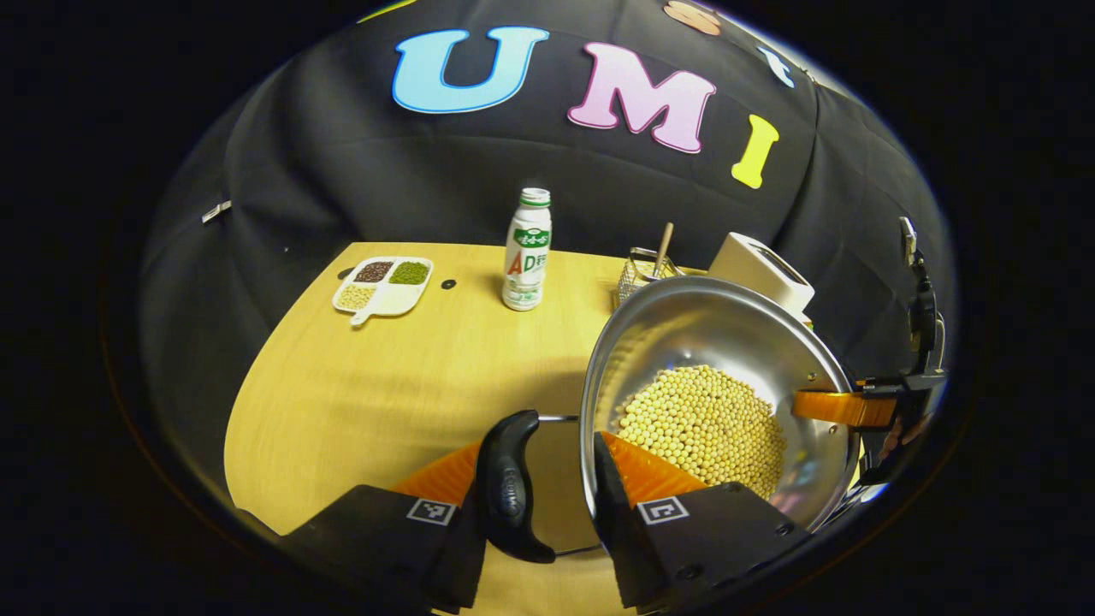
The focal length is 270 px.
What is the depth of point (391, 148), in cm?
42.2
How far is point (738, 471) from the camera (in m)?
0.151
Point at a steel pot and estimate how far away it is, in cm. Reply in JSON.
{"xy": [684, 334], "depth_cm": 22.3}
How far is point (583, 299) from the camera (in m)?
0.488
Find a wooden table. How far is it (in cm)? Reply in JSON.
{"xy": [384, 385], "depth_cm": 28.8}
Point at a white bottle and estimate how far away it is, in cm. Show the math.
Location: (528, 247)
Endpoints: (506, 246), (548, 252)
Size in the image = √((548 - 506)² + (252 - 246)²) = 42 px
True size ≈ 5.9 cm
Distance from the camera = focal length × true size / size in the image = 270 × 5.9 / 42 = 37.9 cm
